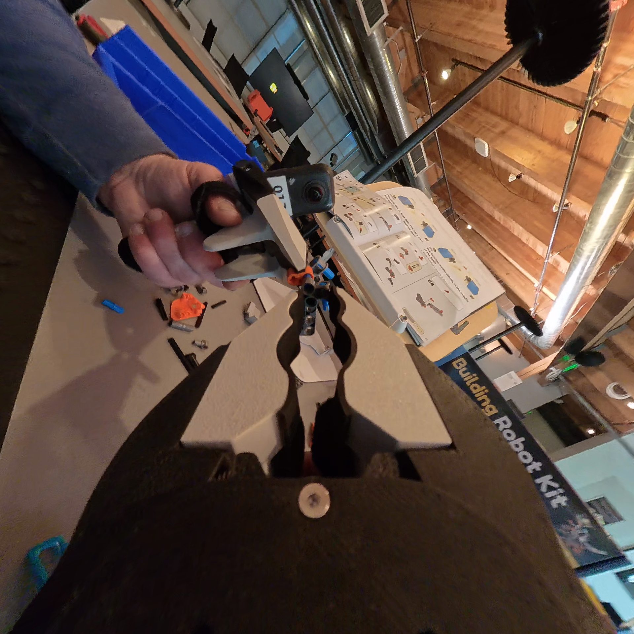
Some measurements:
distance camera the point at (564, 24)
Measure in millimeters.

Depth: 872 mm.

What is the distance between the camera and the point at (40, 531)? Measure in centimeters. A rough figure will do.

Somewhere near 13 cm.

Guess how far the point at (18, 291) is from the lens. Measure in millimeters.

Around 159 mm.

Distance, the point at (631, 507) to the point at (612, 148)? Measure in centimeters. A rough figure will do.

Around 599 cm, point to point.

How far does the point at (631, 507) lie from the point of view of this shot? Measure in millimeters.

4671 mm from the camera.

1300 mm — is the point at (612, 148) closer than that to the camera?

no

